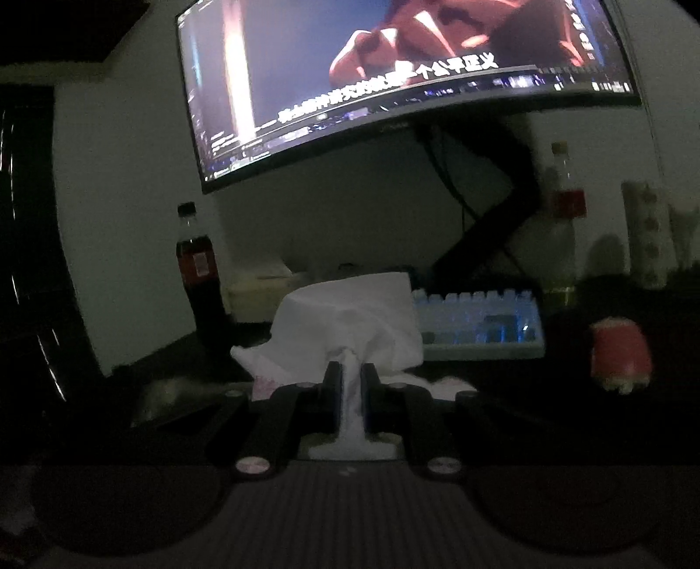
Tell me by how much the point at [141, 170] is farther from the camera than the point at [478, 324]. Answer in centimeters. 53.2
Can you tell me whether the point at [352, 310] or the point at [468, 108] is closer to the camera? point at [352, 310]
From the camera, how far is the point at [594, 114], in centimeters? 39.1
